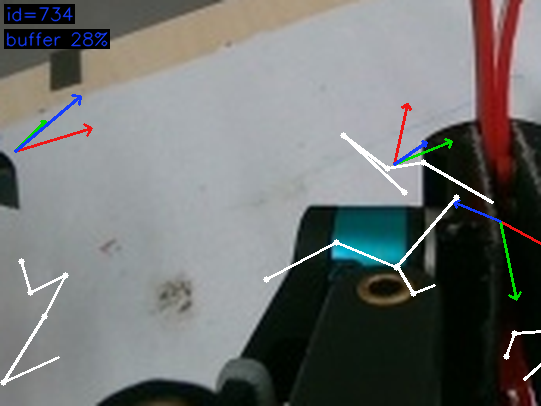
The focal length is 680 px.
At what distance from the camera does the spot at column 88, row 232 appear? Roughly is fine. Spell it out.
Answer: Thirty-nine centimetres.
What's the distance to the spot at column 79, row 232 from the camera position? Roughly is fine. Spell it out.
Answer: Thirty-nine centimetres.
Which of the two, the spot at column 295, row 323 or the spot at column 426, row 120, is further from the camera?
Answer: The spot at column 426, row 120.
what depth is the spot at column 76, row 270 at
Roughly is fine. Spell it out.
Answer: Thirty-seven centimetres.
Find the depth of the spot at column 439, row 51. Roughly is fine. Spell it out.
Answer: Forty-two centimetres.
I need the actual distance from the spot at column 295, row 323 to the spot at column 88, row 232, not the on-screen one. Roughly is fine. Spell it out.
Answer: Thirty-two centimetres.
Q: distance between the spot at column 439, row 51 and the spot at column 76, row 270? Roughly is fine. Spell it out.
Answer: Twenty-four centimetres.
